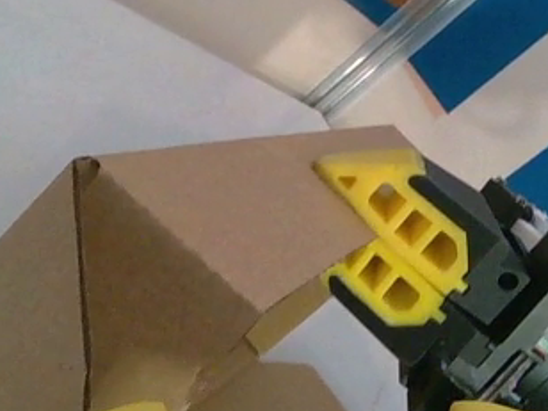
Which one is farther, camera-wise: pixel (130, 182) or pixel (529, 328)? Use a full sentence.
Depth comparison of pixel (130, 182) and pixel (529, 328): the farther is pixel (529, 328).

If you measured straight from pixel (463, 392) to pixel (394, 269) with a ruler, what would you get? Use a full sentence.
The vector from pixel (463, 392) to pixel (394, 269) has a length of 4.5cm.

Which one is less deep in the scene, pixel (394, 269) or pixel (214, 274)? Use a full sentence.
Between pixel (394, 269) and pixel (214, 274), the one closer to the camera is pixel (214, 274).

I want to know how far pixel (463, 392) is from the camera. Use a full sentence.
From where the picture was taken, pixel (463, 392) is about 22.5cm away.

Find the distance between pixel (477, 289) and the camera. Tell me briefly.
The picture puts pixel (477, 289) at a depth of 21.5cm.

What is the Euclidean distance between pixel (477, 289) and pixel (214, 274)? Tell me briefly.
The distance of pixel (477, 289) from pixel (214, 274) is about 10.7cm.

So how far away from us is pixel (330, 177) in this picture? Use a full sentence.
Relative to the camera, pixel (330, 177) sits at a depth of 23.0cm.

